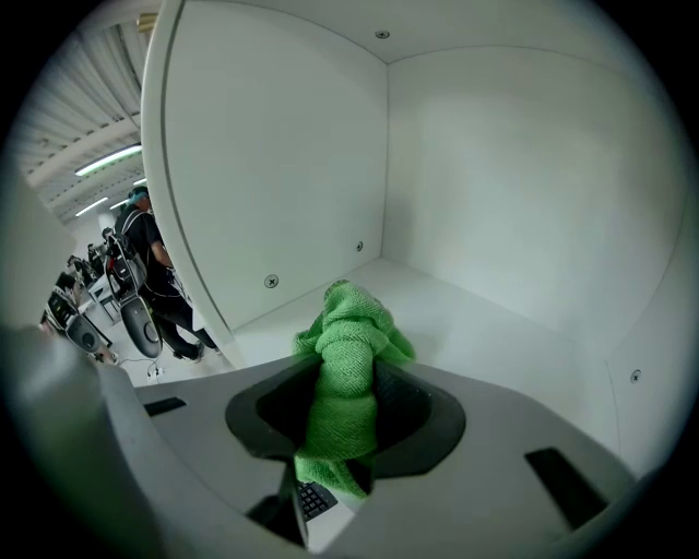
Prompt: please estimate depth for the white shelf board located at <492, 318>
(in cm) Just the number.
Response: 14.9

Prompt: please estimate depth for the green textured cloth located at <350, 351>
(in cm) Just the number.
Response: 9.3

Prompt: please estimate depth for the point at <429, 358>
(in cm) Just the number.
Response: 12.1

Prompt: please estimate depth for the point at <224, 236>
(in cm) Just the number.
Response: 12.5

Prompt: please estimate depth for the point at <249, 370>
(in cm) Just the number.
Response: 7.0

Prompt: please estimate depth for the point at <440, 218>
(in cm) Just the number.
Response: 19.1

